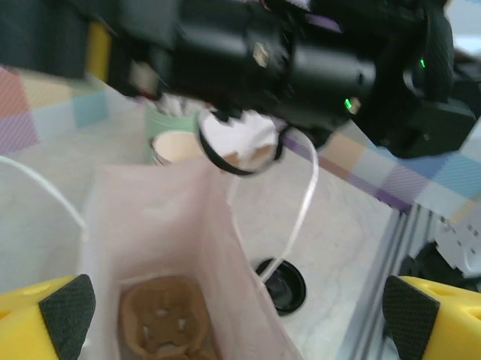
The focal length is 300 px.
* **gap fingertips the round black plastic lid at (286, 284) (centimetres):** 42.7
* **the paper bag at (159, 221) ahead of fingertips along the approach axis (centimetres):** 21.1
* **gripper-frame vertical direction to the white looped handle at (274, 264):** down
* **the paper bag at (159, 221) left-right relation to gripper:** left
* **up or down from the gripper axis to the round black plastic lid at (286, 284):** down
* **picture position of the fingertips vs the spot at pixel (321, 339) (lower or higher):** higher
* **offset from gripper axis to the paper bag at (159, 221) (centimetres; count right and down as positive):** [-8.7, 11.5]
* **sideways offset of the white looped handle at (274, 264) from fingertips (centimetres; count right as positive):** 6.4
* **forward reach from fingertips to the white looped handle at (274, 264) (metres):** 0.313
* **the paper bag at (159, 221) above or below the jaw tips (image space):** above
